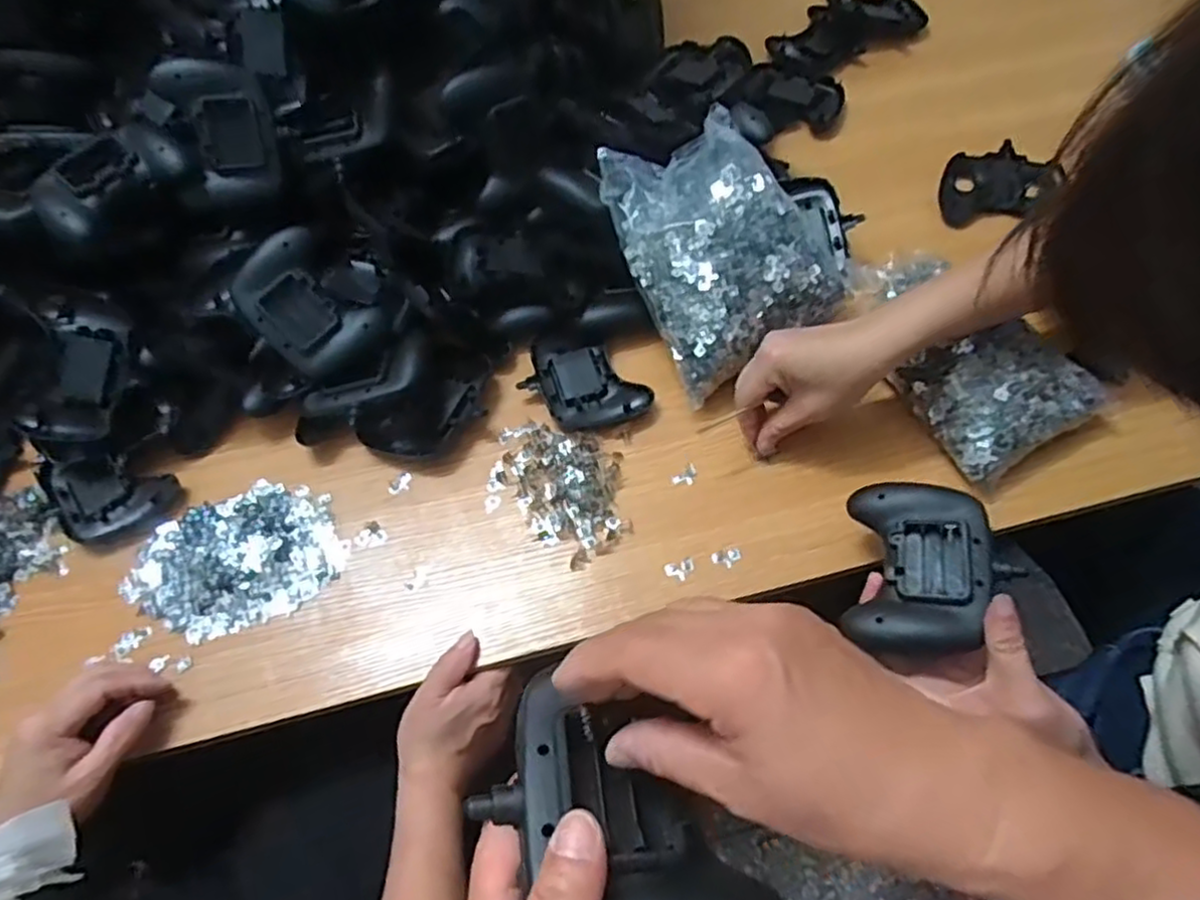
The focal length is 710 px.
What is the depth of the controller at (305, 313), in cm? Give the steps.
Endpoints: (264, 240), (375, 351)
Physical size ≈ 13.7 cm
Size in pixels = √((375 − 264)² + (351 − 240)²) = 157 px
Distance from the camera = focal length × physical size / size in pixels = 710 × 13.7 / 157 = 62.0 cm
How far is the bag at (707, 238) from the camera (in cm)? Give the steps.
Endpoints: (603, 147), (715, 391)
Physical size ≈ 22.5 cm
Size in pixels = √((715 − 603)² + (391 − 147)²) = 268 px
Distance from the camera = focal length × physical size / size in pixels = 710 × 22.5 / 268 = 59.6 cm
